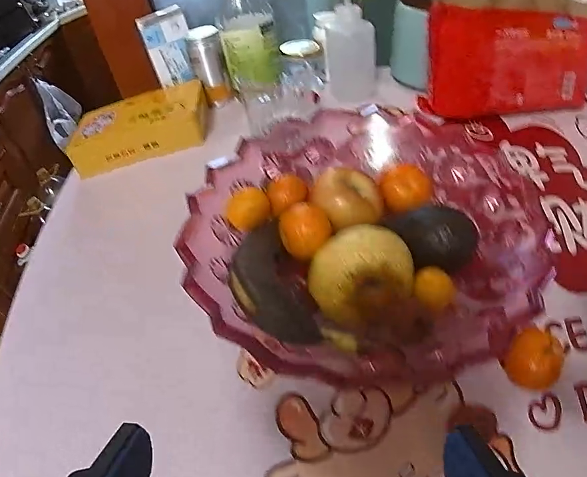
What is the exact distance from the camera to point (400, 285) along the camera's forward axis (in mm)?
261

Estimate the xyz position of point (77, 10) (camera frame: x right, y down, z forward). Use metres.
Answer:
(-1.027, -1.182, 1.591)

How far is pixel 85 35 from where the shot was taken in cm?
166.5

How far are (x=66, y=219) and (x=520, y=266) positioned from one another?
1.572 ft

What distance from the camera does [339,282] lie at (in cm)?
25.9

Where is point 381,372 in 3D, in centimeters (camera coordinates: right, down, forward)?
(4.7, 7.0, 20.6)

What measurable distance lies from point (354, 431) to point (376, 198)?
179mm

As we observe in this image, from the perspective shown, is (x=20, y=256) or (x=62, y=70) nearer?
(x=20, y=256)

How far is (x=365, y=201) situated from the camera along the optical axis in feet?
1.039

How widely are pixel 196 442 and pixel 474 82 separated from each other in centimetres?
47.4

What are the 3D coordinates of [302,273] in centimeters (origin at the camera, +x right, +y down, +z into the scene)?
(0.6, 2.5, 29.2)

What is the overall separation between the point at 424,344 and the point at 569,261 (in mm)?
202

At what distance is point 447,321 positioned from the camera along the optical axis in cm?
25.7

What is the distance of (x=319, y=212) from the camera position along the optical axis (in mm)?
299

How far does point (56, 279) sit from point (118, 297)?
0.314ft

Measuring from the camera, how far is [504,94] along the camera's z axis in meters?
0.449

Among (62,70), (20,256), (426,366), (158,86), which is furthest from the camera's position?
(62,70)

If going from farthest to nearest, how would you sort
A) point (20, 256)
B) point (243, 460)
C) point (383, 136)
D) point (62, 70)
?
point (62, 70), point (20, 256), point (383, 136), point (243, 460)

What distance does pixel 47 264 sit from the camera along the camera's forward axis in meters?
0.404

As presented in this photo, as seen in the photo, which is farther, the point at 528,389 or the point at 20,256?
the point at 20,256

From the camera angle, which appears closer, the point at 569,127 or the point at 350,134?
the point at 350,134

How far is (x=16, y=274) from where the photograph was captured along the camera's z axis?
1181mm

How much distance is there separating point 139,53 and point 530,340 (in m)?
0.619
